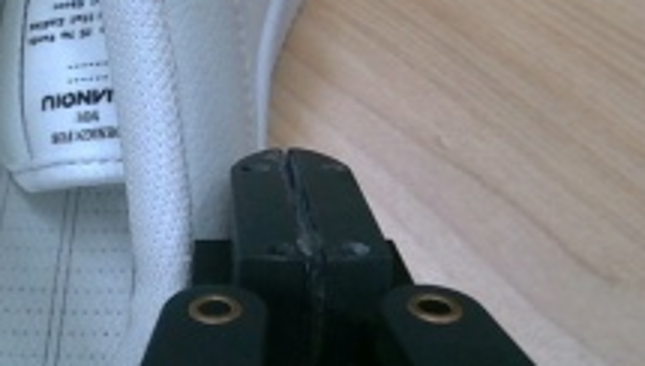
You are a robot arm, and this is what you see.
Can you tell how far the spot at pixel (x=181, y=151) is from the camera (cm)? Leave out the unit. 11.1
Camera-wise, the spot at pixel (x=274, y=169) or the spot at pixel (x=607, y=190), which is closer? spot at pixel (x=274, y=169)
closer one? the spot at pixel (x=364, y=262) / the spot at pixel (x=451, y=280) spot at pixel (x=364, y=262)
Checking: how far is the spot at pixel (x=532, y=172) from my camera right now (cm)? Leave out the unit. 17.2
Estimate the camera's range to the spot at pixel (x=625, y=22). (in cm) Leave out the unit. 18.9
